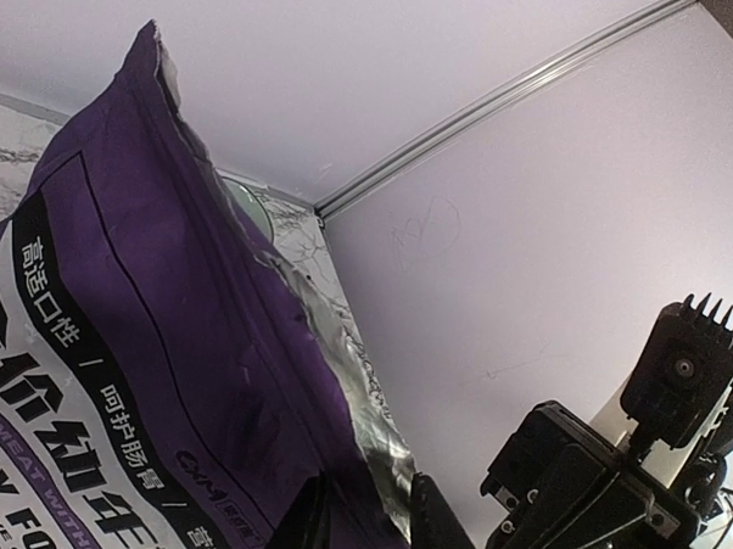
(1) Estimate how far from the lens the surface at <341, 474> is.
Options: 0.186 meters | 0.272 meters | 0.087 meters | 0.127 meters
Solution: 0.087 meters
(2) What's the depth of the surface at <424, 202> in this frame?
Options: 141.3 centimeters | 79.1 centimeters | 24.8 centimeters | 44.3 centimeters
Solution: 79.1 centimeters
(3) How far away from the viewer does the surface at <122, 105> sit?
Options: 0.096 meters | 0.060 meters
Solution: 0.096 meters
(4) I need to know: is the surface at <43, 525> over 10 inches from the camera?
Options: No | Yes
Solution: No
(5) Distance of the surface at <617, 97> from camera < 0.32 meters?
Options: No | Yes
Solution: No
